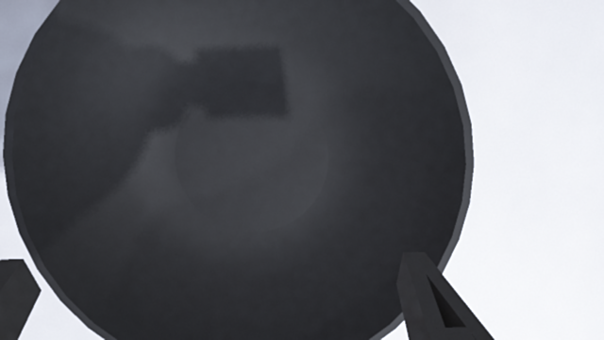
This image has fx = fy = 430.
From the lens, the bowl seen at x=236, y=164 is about 7.4 inches away.
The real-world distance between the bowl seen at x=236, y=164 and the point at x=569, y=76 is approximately 5.9 inches.
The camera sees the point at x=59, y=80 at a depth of 6.0 inches.
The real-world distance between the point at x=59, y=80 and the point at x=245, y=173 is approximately 3.1 inches.
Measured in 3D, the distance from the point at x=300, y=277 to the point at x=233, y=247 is 1.3 inches.
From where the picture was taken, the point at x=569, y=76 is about 7.5 inches away.
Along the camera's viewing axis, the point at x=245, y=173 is 7.5 inches out.
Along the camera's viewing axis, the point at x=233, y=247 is 7.7 inches out.
